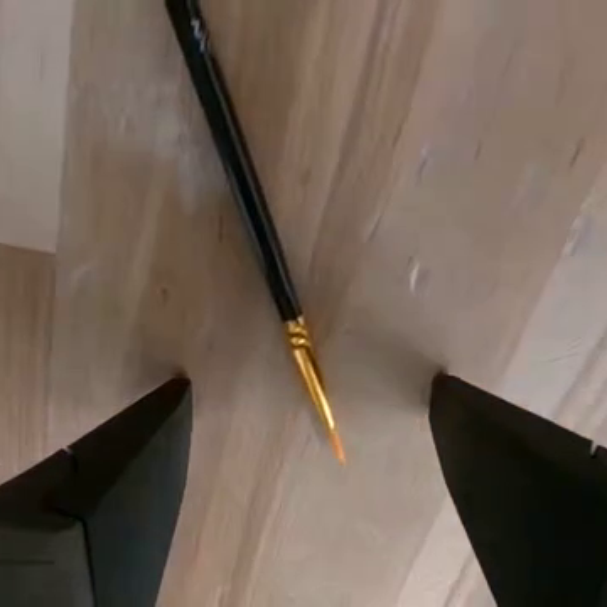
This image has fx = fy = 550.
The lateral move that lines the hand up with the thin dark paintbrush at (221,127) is 1.8 cm to the left.
